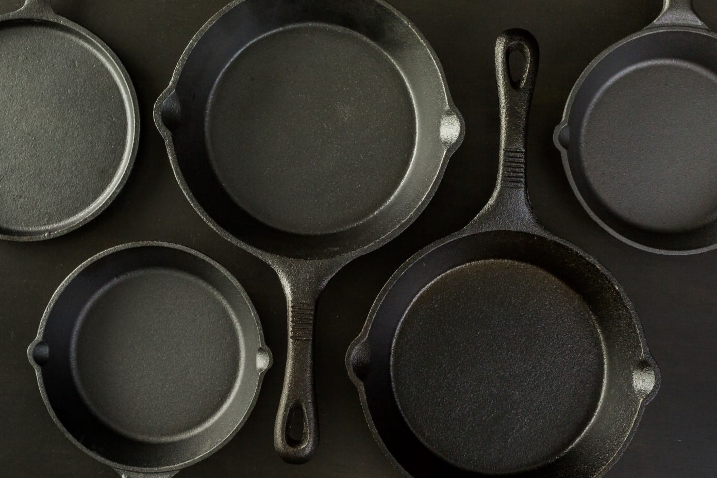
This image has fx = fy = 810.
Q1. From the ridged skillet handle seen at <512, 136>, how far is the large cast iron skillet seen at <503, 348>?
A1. 16.0 centimetres

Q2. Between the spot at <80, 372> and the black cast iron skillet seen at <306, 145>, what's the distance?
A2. 24.4 centimetres

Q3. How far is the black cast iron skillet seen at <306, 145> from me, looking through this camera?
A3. 61.2 centimetres

